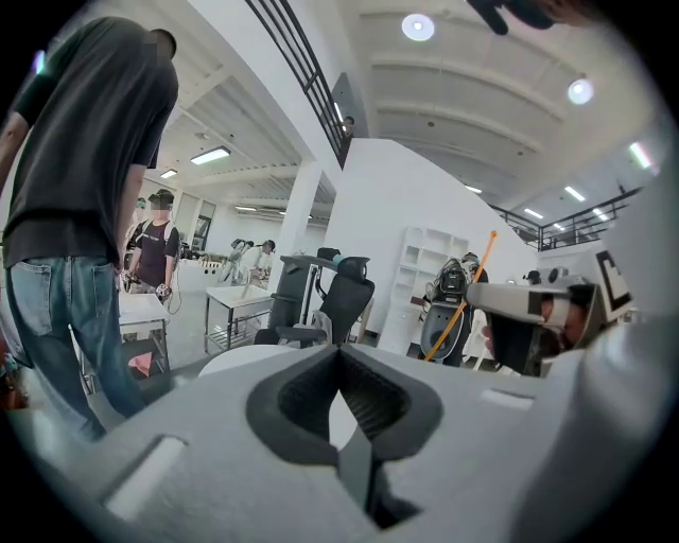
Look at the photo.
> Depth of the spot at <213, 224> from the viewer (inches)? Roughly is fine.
198 in.
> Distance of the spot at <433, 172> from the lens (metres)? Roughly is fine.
2.41 m.
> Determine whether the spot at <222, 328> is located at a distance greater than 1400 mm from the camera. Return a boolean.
True
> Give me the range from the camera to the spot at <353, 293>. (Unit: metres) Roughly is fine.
1.02 m.
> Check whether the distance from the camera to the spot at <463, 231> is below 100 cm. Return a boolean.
False
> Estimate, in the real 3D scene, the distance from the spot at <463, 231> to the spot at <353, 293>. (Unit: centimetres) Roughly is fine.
246 cm.
